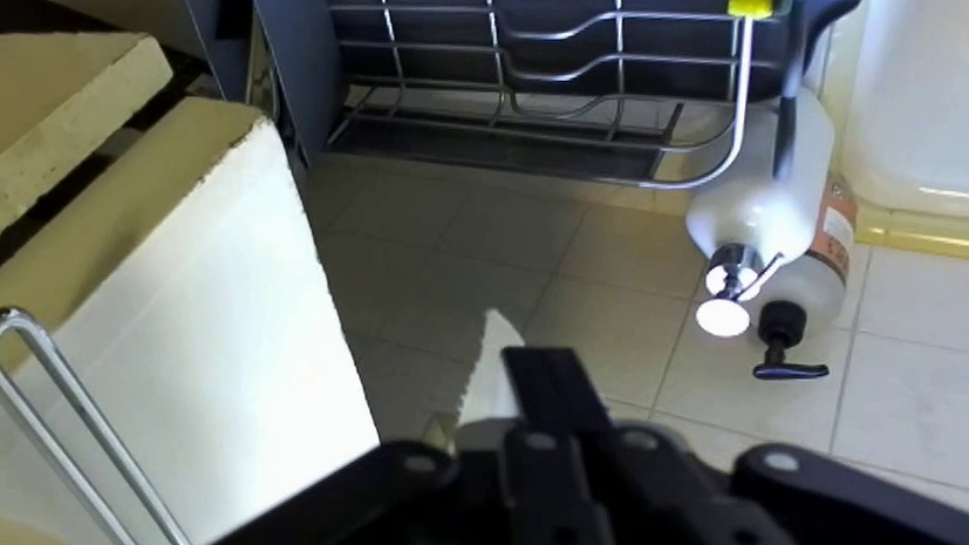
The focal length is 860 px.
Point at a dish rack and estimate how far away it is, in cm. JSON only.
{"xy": [495, 27], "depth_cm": 60.3}
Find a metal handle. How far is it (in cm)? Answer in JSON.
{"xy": [5, 320], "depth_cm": 23.0}
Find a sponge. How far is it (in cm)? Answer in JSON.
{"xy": [744, 4], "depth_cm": 36.7}
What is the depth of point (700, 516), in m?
0.10
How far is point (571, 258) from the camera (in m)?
0.69
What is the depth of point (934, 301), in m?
0.60
